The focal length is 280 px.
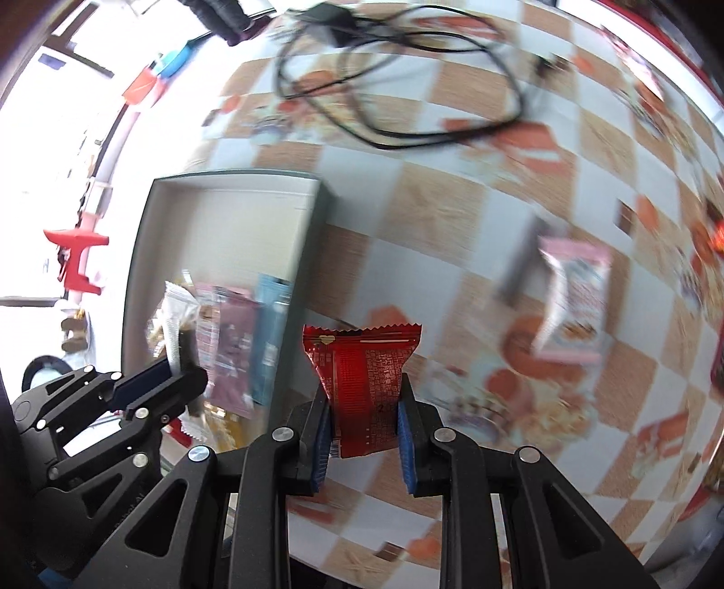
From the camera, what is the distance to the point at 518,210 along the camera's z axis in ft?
0.572

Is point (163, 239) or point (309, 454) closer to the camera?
point (309, 454)

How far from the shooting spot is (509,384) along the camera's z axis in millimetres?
176

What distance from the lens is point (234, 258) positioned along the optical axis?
230 millimetres

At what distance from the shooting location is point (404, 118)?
196 millimetres

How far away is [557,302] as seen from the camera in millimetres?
158

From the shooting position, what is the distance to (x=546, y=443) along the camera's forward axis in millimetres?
165

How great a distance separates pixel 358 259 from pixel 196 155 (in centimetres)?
25.1

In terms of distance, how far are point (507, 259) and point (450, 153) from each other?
9.3 cm

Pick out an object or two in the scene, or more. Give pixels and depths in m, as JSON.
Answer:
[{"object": "checked tablecloth", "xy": [435, 195], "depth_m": 0.191}, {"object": "loose pink packet", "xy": [573, 299], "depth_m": 0.151}, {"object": "red snack packet", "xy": [362, 376], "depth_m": 0.105}]

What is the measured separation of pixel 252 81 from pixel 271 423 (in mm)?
385

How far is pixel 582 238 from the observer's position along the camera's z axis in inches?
6.28

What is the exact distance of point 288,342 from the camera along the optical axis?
0.206 meters

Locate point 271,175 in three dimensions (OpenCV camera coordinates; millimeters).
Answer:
(-73, -104, 195)

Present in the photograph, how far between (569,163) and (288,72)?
0.306 meters

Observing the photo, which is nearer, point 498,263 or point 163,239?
point 498,263

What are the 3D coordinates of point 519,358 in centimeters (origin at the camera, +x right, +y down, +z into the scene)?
(11.1, 3.7, 17.5)

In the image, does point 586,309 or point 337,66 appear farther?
point 337,66
